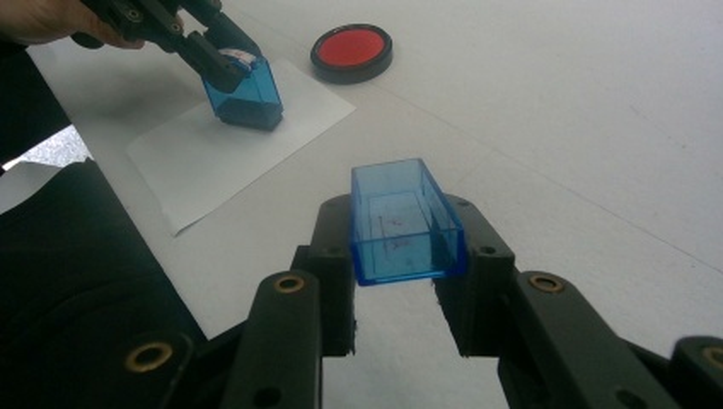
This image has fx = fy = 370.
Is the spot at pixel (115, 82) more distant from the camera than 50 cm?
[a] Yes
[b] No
b
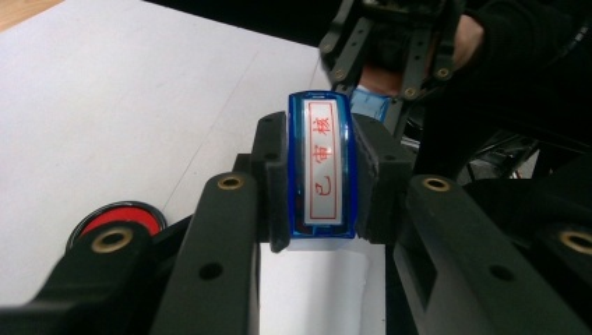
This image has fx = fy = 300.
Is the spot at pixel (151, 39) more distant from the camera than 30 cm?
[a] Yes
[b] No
a
